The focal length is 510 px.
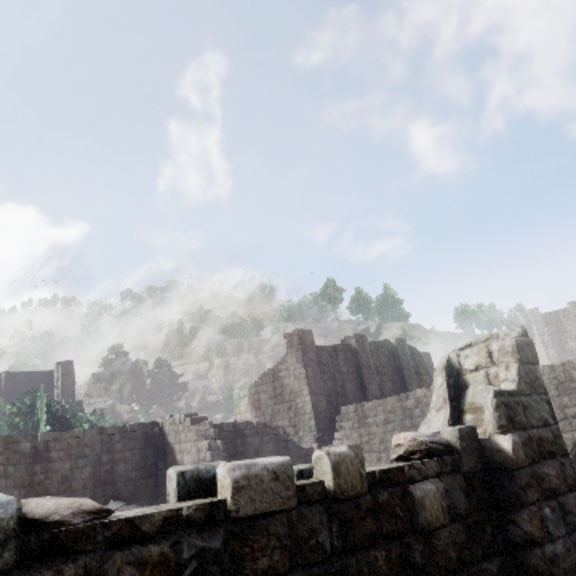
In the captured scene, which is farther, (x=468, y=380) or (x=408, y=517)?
(x=468, y=380)

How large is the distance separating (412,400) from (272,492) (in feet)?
73.6

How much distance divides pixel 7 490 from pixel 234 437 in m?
11.0

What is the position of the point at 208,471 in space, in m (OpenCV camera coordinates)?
(-0.69, 1.50, 4.29)

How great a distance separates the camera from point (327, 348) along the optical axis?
110 feet

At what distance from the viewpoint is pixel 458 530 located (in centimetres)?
541

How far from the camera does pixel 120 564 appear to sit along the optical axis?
126 inches

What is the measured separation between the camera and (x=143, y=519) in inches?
133

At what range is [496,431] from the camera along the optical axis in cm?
601

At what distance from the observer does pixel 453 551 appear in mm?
5270

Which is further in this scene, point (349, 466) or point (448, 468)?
point (448, 468)

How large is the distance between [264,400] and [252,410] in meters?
1.53

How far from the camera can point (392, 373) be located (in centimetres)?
3703

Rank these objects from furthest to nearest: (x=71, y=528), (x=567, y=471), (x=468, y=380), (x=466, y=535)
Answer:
(x=468, y=380), (x=567, y=471), (x=466, y=535), (x=71, y=528)

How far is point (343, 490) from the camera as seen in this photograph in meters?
4.46

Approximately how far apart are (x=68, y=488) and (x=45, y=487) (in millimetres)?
932

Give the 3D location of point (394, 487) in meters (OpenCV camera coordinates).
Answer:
(0.92, 1.81, 4.99)

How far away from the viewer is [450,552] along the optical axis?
5.23 m

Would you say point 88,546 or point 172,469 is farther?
point 172,469

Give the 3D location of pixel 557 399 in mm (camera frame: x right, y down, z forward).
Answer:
(9755, 4038, 20757)

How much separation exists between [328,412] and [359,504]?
27.8 metres

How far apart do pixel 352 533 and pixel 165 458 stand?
21.1 metres

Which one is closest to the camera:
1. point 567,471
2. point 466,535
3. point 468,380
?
point 466,535
